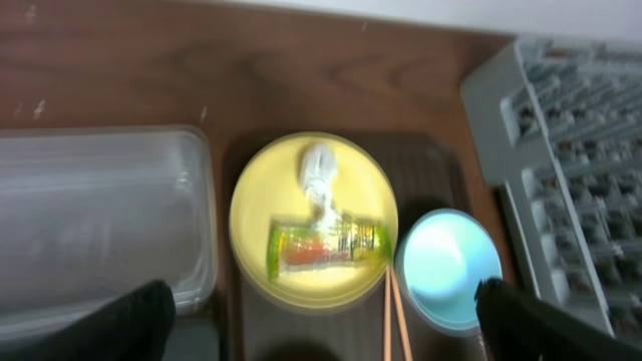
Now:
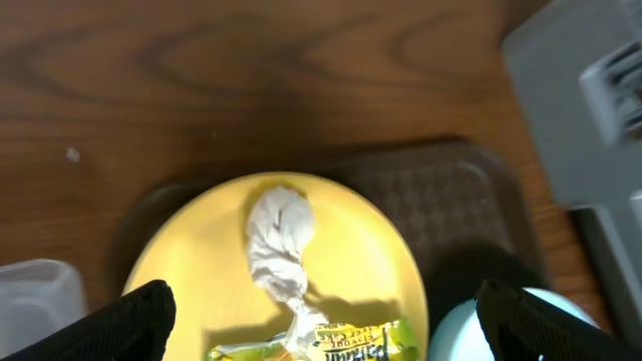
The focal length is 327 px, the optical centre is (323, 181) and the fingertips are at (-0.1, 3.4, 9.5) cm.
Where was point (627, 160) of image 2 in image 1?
[519, 153]
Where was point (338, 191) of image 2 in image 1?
[353, 151]
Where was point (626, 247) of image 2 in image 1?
[518, 206]
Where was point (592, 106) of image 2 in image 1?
[505, 122]
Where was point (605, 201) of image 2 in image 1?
[507, 176]
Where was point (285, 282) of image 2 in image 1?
[321, 194]
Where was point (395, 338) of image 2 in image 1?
[379, 237]
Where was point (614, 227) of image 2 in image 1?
[513, 194]
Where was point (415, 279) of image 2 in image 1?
[393, 206]
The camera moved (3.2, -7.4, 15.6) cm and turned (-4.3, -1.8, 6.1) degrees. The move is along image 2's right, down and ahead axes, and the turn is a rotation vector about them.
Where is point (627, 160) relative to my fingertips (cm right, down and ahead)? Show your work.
In image 1: (519, 153)
Lens distortion: small
With the camera's turn undone = (519, 153) rotated by (4.3, 1.8, -6.1) degrees = (530, 105)
Parallax in x = 530 - 627 = -97 px
Pixels from centre = 530 - 323 = 207 px
Depth = (focal length * move right - pixels from centre * move ahead) / parallax = (327 * 3.2 - 207 * 15.6) / (-97) = (1046.4 - 3229.2) / (-97) = -2182.8 / (-97) = 22.5 cm
Right of the camera ≈ 21.2 cm
Down from the camera ≈ -1.4 cm
From the fingertips = (right, down, depth) - fingertips = (21.2, -1.4, 22.5) - (-0.1, 3.4, 9.5) = (21.3, -4.8, 13.0) cm
Would the fingertips close on that exact spot? no
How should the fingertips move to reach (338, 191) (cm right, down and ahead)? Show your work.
In image 1: (353, 151)
Lens distortion: small
With the camera's turn undone = (353, 151) rotated by (4.3, 1.8, -6.1) degrees = (359, 122)
Parallax in y = 122 - 191 = -69 px
Pixels from centre = 122 - 181 = -59 px
Depth = (focal length * move down - pixels from centre * move ahead) / parallax = (327 * (-7.4) - (-59) * 15.6) / (-69) = (-2419.8 - (-920.4)) / (-69) = -1499.4 / (-69) = 21.7 cm
Right of the camera = (x - centre x) * depth / focal length = (338 - 323) * 21.7 / 327 = 1.0 cm
Down from the camera = (y - centre y) * depth / focal length = (191 - 181) * 21.7 / 327 = 0.7 cm
From the fingertips = (right, down, depth) - fingertips = (1.0, 0.7, 21.7) - (-0.1, 3.4, 9.5) = (1.1, -2.7, 12.2) cm
Would the fingertips close on that exact spot? no
